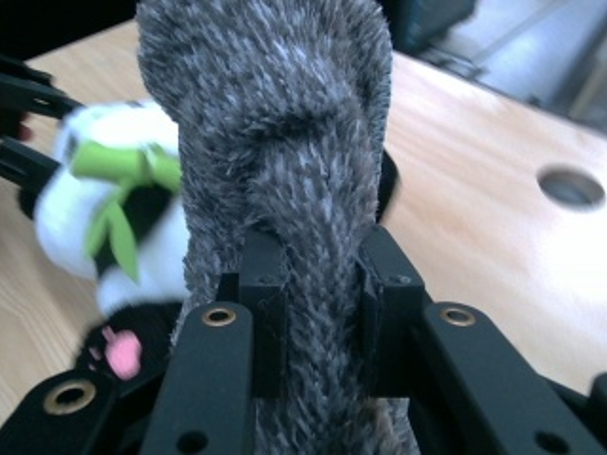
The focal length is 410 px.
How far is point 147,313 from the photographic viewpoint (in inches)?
5.85

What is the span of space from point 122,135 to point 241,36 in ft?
0.519

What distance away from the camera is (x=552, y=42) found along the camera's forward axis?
1.810m

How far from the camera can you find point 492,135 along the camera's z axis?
392 millimetres

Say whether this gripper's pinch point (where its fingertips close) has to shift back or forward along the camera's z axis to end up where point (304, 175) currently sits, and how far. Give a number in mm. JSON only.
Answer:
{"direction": "back", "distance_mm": 29}

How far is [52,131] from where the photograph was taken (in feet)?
1.293

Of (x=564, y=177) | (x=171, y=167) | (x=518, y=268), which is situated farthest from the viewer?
(x=564, y=177)

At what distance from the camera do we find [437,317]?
72 mm

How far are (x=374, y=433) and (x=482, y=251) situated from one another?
0.249m

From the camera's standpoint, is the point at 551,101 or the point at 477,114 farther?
the point at 551,101

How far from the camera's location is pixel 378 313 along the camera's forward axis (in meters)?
0.077

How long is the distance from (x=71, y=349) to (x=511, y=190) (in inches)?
13.69

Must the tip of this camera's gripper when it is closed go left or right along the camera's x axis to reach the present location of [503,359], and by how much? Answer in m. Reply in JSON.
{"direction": "right", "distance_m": 0.027}

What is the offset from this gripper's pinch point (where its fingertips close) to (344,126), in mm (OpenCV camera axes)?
(6, -27, -28)

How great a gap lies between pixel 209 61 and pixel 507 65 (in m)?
1.908

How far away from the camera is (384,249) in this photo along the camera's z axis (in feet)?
0.286

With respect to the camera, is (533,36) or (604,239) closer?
(604,239)

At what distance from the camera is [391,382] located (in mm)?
80

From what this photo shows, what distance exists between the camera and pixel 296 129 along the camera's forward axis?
85 millimetres

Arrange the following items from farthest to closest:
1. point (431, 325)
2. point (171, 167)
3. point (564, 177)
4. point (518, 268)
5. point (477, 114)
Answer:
point (477, 114) → point (564, 177) → point (518, 268) → point (171, 167) → point (431, 325)

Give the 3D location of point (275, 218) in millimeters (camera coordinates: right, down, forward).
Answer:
(-6, -2, 87)

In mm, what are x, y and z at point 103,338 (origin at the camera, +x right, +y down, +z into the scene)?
(-71, 39, 142)

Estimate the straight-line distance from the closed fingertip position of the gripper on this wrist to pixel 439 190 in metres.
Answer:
0.260

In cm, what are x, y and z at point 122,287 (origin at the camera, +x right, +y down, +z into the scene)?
(-8.4, 2.8, 18.5)

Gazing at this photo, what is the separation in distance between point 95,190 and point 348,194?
0.575 feet

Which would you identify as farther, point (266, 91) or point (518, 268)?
point (518, 268)

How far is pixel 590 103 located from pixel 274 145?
174.1 cm
